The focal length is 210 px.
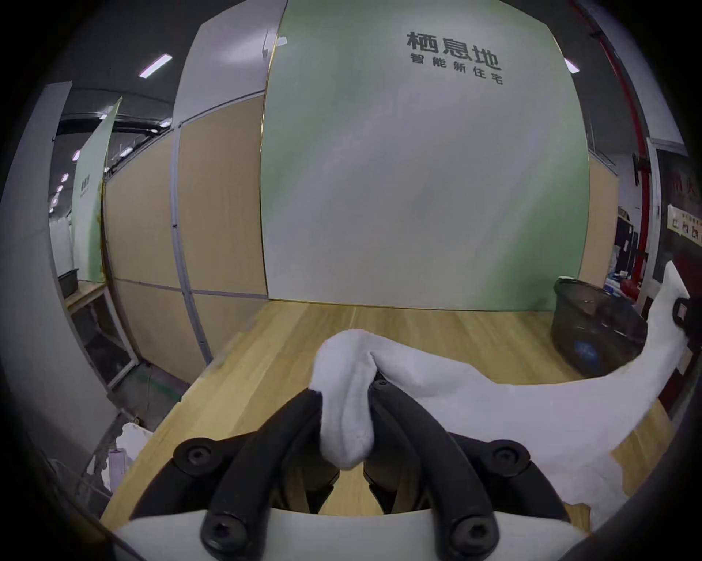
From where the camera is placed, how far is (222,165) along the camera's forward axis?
506mm

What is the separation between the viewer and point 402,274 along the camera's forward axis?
0.570 m

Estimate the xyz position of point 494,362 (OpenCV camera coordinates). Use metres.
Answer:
(0.314, 0.179, 0.364)

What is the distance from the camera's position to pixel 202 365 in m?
0.822

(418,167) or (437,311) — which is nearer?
(418,167)

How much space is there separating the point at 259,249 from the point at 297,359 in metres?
0.361

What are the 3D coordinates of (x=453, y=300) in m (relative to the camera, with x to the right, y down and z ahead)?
(0.308, 0.056, 0.577)

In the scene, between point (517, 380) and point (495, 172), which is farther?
point (495, 172)

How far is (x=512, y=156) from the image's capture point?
40.9 centimetres

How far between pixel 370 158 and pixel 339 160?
0.080m

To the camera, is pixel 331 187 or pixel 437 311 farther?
pixel 437 311

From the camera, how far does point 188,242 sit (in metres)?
0.607

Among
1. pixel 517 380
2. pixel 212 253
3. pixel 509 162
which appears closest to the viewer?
pixel 517 380

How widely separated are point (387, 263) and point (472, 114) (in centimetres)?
50.7

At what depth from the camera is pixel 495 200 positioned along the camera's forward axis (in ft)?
1.524

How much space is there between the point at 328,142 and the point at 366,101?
0.159 m

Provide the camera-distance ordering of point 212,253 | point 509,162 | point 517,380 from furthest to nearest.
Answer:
1. point 212,253
2. point 509,162
3. point 517,380

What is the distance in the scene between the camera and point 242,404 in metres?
0.280

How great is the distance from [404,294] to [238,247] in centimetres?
53.0

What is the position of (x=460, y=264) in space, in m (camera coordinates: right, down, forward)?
(0.310, -0.048, 0.540)

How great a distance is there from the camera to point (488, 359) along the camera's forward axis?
377 millimetres

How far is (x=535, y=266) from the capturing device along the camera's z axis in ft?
1.653

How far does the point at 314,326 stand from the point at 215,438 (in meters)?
0.347
